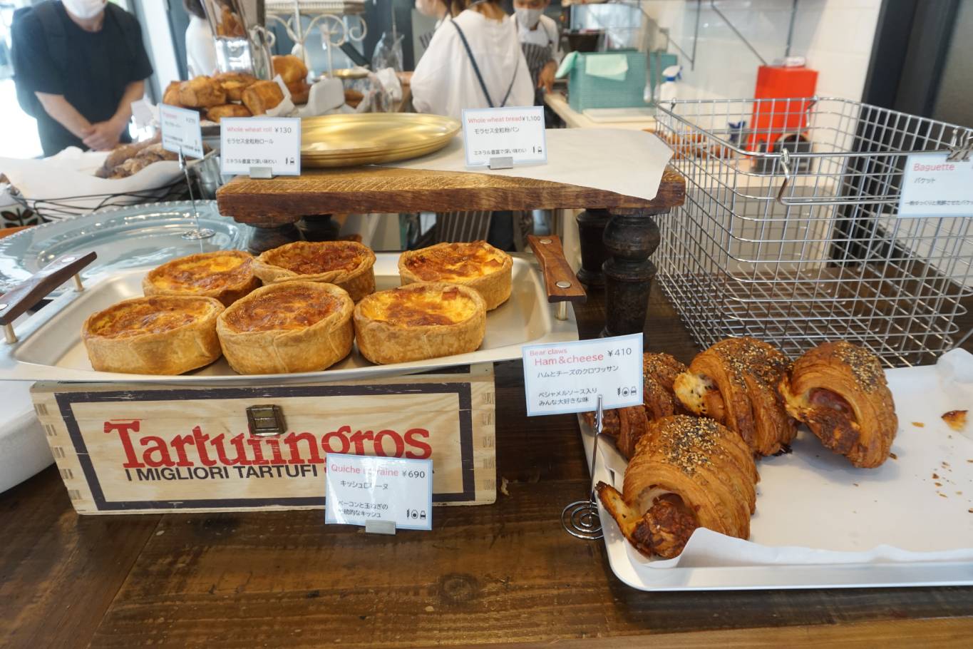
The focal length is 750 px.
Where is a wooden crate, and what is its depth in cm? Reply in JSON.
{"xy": [254, 468], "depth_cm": 57.9}
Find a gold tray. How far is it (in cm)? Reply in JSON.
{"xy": [373, 138], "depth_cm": 75.1}
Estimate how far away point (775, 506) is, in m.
0.553
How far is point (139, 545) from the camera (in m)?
0.571
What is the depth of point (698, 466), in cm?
50.5
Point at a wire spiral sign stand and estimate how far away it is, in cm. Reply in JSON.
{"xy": [586, 509], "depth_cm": 58.8}
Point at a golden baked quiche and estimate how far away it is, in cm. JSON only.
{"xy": [154, 335], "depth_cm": 54.2}
